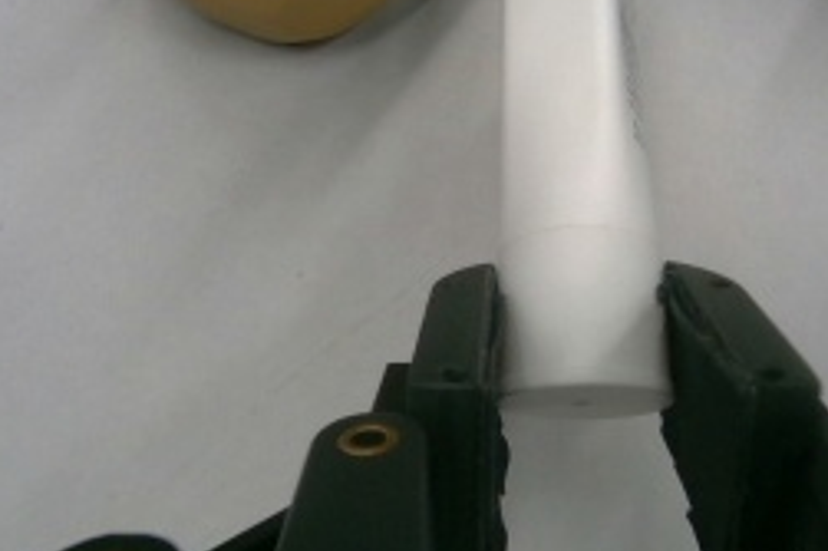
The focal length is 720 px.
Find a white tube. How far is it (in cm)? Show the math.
Position in the image: (578, 249)
Opposite edges: (506, 153), (642, 150)
Apparent size = sqrt((642 - 506)^2 + (153 - 150)^2) = 136 px
True size: about 1.7 cm
Distance = focal length * true size / apparent size = 720 * 1.7 / 136 = 9.0 cm
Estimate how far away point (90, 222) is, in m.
0.142
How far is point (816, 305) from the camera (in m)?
0.150
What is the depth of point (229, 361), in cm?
13.6
